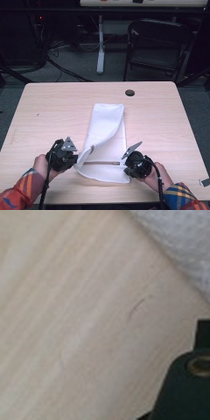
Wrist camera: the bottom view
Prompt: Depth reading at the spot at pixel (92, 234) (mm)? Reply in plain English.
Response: Measured from the camera, the spot at pixel (92, 234) is 184 mm away.

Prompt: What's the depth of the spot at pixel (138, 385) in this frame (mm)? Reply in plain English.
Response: From the viewpoint of this photo, the spot at pixel (138, 385) is 165 mm away.

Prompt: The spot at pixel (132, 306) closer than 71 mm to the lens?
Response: no

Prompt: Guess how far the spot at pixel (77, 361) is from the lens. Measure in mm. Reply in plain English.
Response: Looking through the camera, the spot at pixel (77, 361) is about 175 mm away.

